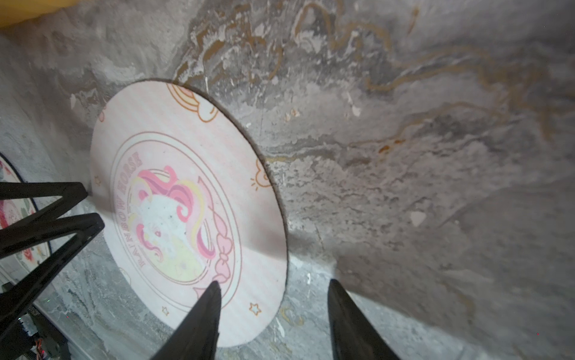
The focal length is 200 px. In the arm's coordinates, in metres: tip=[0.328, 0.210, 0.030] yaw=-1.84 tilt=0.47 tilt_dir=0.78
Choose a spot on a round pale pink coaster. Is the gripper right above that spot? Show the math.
Round pale pink coaster: at (184, 196)
Spot straight below the gripper: (291, 269)
Offset right in the picture ≈ -0.075 m
Offset up in the picture ≈ 0.029 m
Picture right, in the arm's axes = (cos(yaw), sin(yaw)) = (cos(-1.84), sin(-1.84)) = (-0.266, -0.964)
Picture up, in the arm's axes = (-sin(yaw), cos(yaw)) = (0.964, -0.266)
Move = offset right × picture right + offset up × picture up = -0.075 × (-0.266, -0.964) + 0.029 × (0.964, -0.266) = (0.048, 0.065) m
New position = tip + move = (0.328, 0.210) + (0.048, 0.065) = (0.376, 0.275) m
Length of the move = √(0.048² + 0.065²) = 0.081 m
Lined up (within 0.02 m)? 0.081 ≥ 0.02, so no
